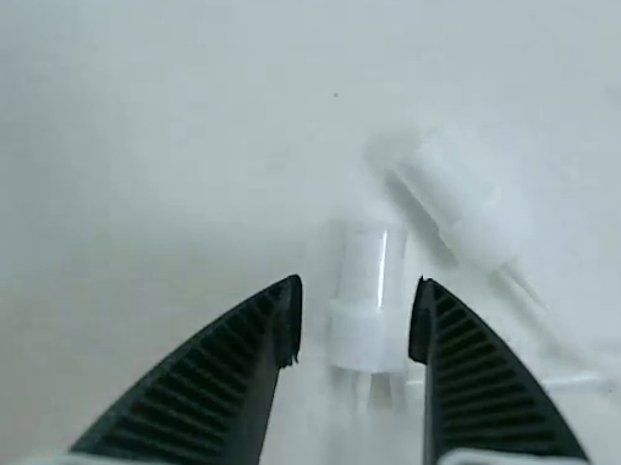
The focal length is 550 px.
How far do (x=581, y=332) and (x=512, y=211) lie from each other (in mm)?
44

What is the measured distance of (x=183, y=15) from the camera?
188mm

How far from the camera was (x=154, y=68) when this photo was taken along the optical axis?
189 millimetres

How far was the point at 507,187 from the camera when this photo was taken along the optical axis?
17.5 centimetres

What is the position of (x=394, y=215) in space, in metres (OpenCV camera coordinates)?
(0.027, -0.006, 0.178)

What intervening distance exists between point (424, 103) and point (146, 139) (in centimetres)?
9.4

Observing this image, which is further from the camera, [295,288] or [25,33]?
[25,33]

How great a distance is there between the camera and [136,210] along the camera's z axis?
189 mm

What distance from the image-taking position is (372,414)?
180 mm

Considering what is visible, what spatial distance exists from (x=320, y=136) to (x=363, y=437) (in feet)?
0.33

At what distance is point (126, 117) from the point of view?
0.19 m

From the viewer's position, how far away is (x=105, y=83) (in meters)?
0.19

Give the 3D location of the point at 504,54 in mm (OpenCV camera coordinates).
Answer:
(62, -57, 175)

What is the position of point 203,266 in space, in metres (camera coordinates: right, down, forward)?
(-0.036, 0.012, 0.187)

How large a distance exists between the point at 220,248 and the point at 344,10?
8.9 centimetres

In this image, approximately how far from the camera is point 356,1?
7.15 inches

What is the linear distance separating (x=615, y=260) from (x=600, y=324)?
0.068ft

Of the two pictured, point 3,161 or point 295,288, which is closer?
point 295,288

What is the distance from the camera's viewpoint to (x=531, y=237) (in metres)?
0.17

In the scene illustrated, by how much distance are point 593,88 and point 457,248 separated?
0.07 metres
